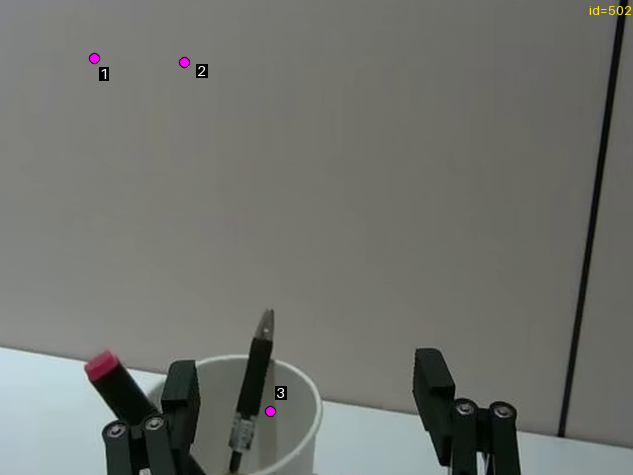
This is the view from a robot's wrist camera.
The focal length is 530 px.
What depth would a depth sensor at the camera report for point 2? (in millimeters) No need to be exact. about 343 mm
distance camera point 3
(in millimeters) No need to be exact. about 280 mm
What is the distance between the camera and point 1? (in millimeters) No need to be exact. about 362 mm
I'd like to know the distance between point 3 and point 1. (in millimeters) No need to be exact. about 269 mm
